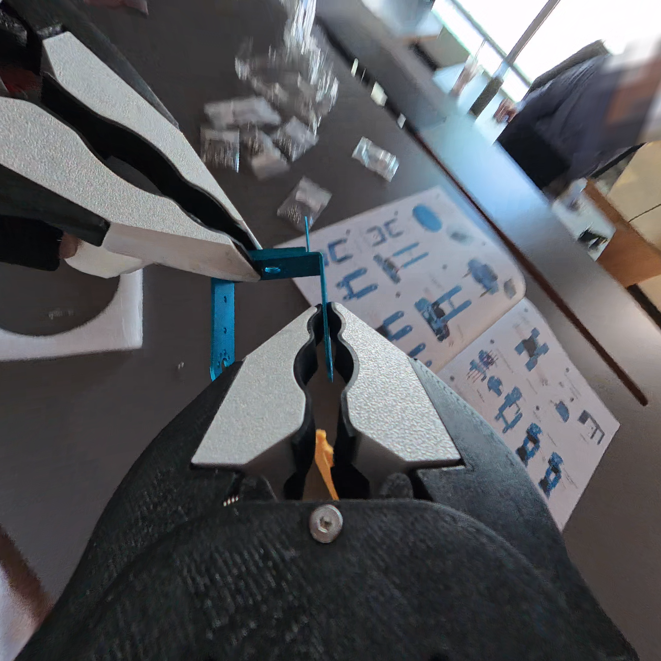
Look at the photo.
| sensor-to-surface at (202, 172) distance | 12 cm |
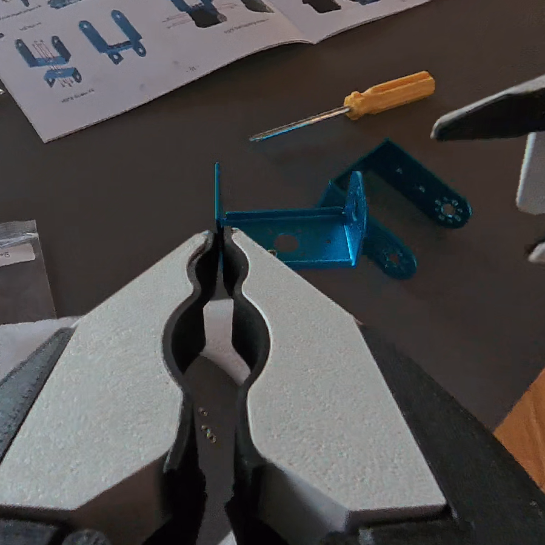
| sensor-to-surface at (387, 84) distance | 33 cm |
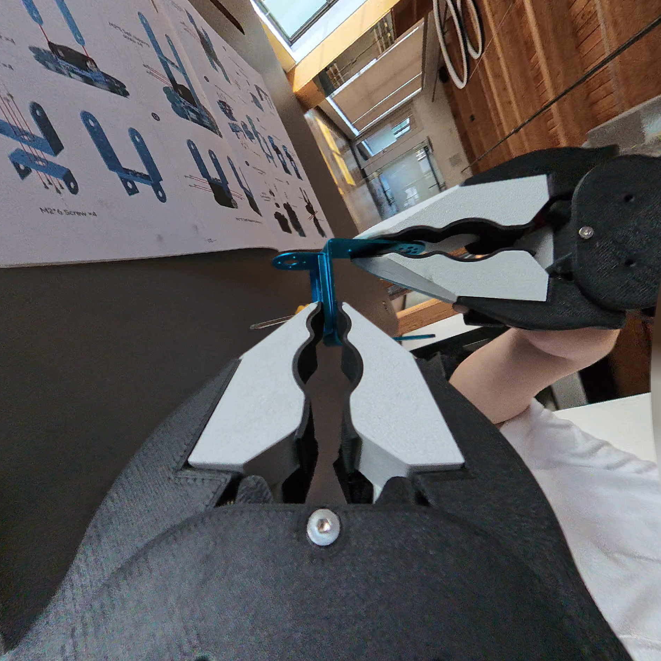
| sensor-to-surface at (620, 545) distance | 23 cm |
